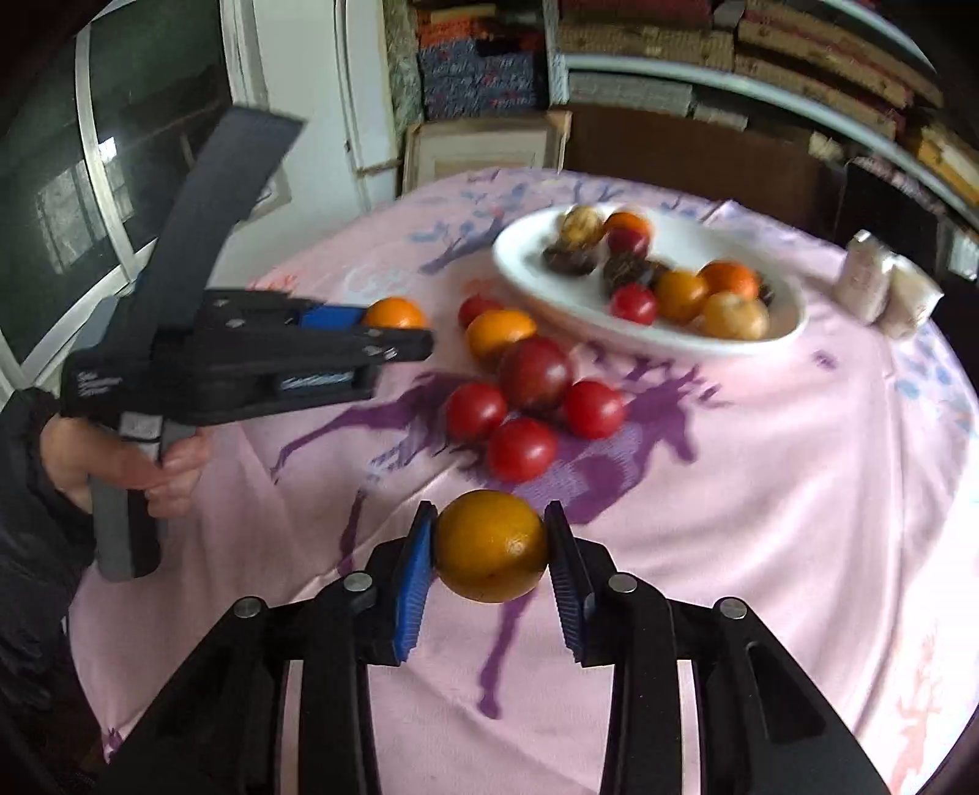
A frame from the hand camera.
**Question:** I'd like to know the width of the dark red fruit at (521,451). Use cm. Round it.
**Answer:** Somewhere near 3 cm.

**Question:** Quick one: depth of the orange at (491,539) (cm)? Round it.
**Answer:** About 10 cm.

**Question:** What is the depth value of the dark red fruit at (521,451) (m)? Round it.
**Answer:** Looks like 0.16 m.

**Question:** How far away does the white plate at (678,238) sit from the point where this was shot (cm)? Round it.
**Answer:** It's about 32 cm away.

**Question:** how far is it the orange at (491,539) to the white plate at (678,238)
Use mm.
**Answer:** approx 357 mm

